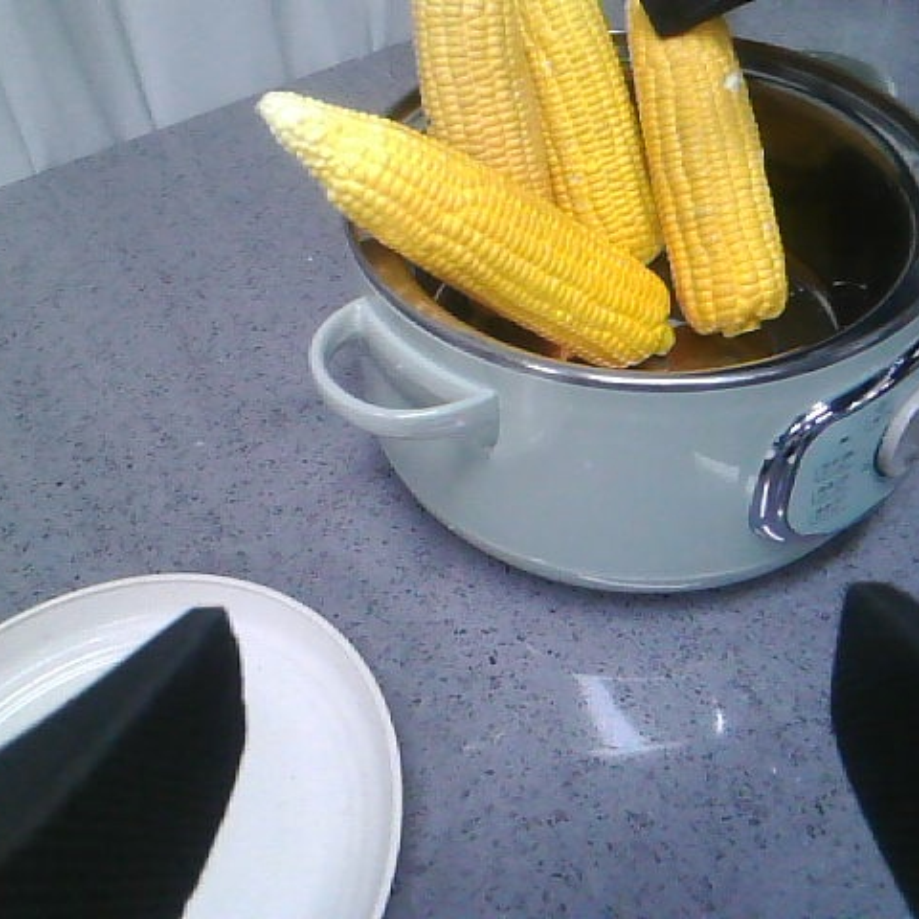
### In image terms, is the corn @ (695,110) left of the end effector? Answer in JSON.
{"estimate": false}

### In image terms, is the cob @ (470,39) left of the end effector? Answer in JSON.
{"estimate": true}

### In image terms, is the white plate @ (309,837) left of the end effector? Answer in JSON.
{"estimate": true}

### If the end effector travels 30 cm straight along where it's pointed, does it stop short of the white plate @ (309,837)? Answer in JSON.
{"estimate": false}

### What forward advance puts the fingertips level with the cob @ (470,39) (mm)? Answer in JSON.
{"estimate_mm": 295}

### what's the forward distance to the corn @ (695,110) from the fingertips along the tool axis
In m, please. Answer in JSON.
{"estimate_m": 0.272}

